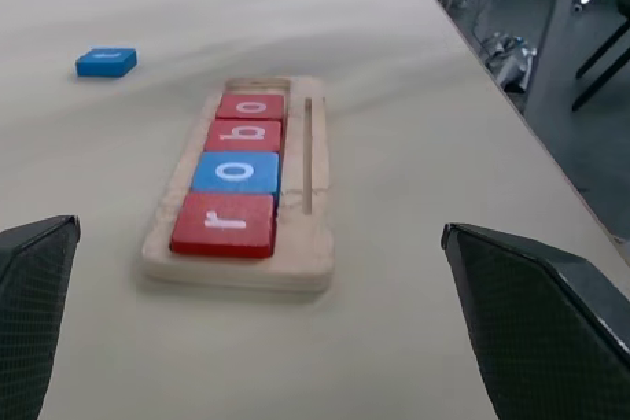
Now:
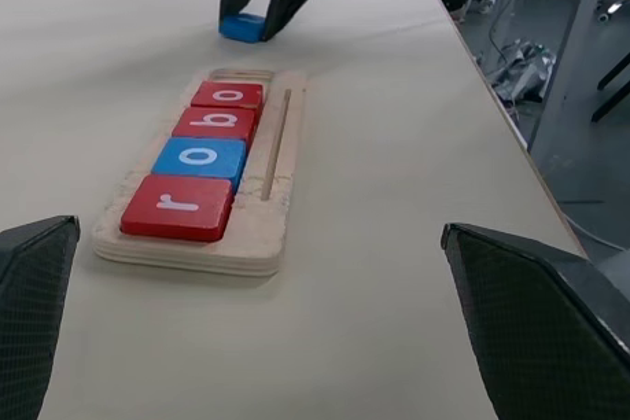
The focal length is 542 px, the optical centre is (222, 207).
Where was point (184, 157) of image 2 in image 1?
[221, 172]
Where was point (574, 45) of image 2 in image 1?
[554, 37]
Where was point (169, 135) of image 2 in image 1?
[200, 149]
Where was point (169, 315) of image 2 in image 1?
[231, 334]
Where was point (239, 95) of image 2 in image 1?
[262, 106]
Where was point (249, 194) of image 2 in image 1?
[290, 208]
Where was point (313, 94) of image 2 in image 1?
[330, 101]
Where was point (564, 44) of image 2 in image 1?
[545, 37]
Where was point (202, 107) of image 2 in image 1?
[228, 120]
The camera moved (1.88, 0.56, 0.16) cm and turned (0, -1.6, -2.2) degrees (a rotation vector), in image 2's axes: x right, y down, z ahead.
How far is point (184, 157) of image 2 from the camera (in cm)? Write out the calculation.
Match in image 1: (221, 172)
Lens distortion: small
Without the rotation = (221, 172) rotated by (0, 1.6, 2.2) degrees = (237, 172)
Shift in x = 237 - 184 = 53 px
Pixels from centre = 237 - 222 = 15 px
Depth = (focal length · move right - pixels from centre · move ahead) / shift = (542 · 1.88 - 15 · 0.16) / 53 = (1018.96 - 2.4) / 53 = 1016.56 / 53 = 19.2 cm
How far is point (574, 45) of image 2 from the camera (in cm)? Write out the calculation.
Match in image 1: (554, 37)
Lens distortion: too large to triangulate
Depth by eye ≈ 127.7 cm
